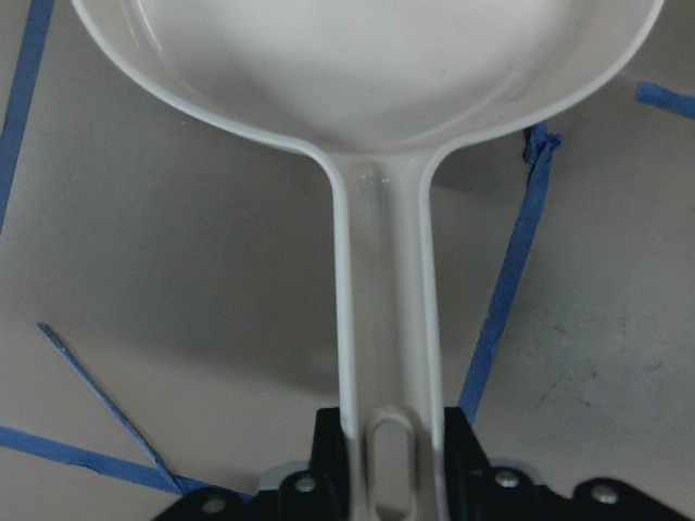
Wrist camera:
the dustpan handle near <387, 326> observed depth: 15.6 cm
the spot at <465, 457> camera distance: 12.2 cm
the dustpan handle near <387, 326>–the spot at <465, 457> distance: 4.7 cm
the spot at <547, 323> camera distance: 23.8 cm
